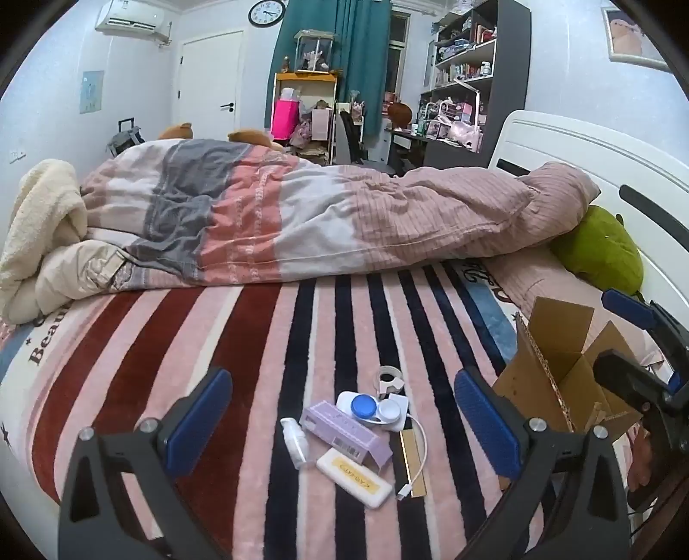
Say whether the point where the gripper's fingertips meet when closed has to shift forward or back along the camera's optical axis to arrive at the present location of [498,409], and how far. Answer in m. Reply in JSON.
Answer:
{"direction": "back", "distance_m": 0.057}

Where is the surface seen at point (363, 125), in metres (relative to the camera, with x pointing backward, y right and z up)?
(-2.216, 0.198, 1.630)

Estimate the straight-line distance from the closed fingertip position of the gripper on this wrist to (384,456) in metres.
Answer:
0.18

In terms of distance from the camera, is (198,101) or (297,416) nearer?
(297,416)

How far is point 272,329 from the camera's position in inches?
15.91

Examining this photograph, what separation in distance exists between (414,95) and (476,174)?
2504mm

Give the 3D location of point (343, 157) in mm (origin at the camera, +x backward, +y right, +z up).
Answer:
(-1773, 0, 993)

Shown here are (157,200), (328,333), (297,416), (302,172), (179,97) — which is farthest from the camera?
(179,97)

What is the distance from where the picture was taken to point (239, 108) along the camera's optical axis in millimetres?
2241

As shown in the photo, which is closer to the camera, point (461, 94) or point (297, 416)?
point (297, 416)

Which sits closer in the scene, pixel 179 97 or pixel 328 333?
pixel 328 333

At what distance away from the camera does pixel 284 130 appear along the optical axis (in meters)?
2.11

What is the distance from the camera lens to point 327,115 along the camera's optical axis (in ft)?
6.78

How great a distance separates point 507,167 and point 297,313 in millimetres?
1318

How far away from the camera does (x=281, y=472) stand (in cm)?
22.9

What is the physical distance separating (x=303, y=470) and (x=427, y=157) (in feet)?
4.86

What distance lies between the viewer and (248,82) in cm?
206.5

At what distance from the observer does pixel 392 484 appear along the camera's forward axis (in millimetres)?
232

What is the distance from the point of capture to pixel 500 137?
1.10m

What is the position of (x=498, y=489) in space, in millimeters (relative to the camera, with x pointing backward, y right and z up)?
(-213, 190, -242)

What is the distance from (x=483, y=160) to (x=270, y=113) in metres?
2.15

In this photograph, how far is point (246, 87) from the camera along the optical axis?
2094 millimetres

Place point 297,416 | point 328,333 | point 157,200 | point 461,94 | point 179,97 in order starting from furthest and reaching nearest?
point 179,97, point 461,94, point 157,200, point 328,333, point 297,416

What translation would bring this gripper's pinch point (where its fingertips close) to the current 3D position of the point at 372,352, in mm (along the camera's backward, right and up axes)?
(-260, 44, -57)

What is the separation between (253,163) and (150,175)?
26.7 centimetres

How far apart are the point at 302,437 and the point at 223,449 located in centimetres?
9.4

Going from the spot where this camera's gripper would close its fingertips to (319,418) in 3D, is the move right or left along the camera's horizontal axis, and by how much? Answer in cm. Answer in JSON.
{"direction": "left", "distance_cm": 2.5}
